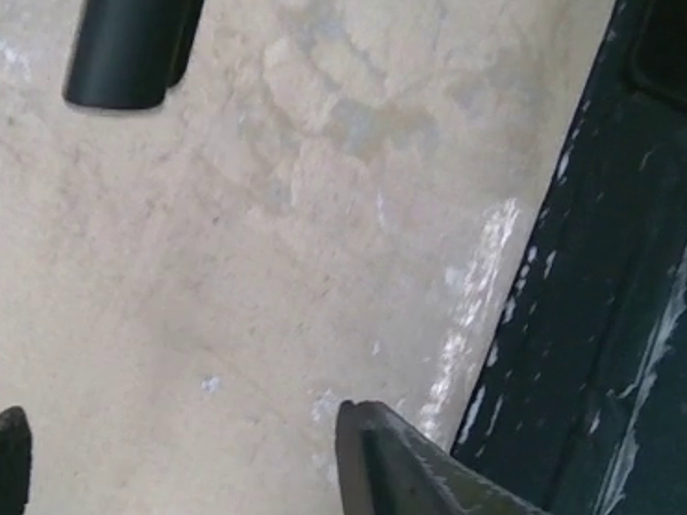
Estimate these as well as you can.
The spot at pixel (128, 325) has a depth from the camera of 30.2 centimetres.
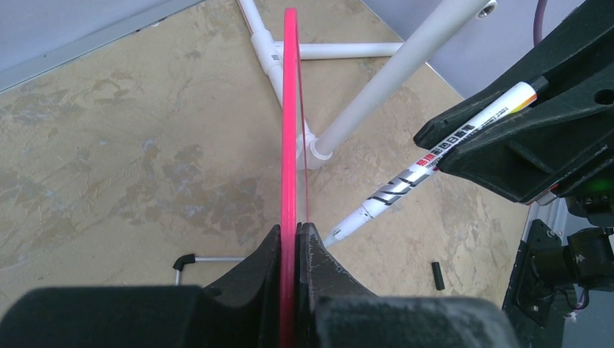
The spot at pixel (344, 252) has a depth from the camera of 43.8 centimetres.
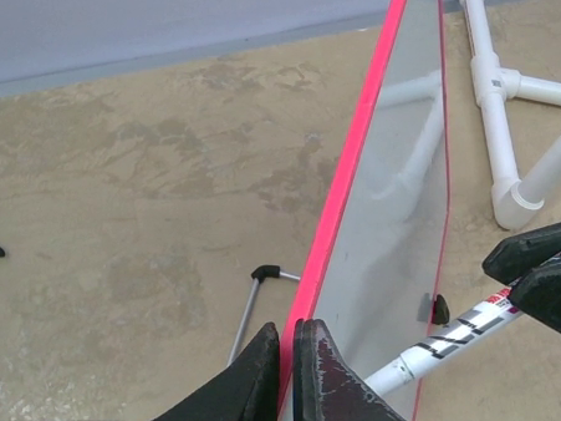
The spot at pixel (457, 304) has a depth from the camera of 46.9 centimetres.
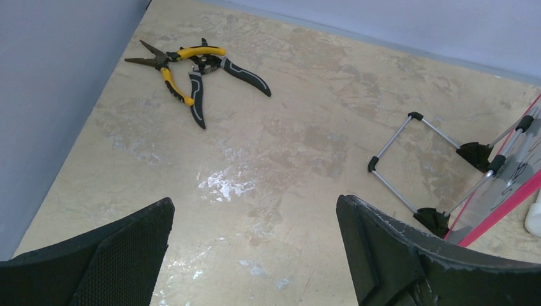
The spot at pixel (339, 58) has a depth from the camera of 51.1 centimetres.
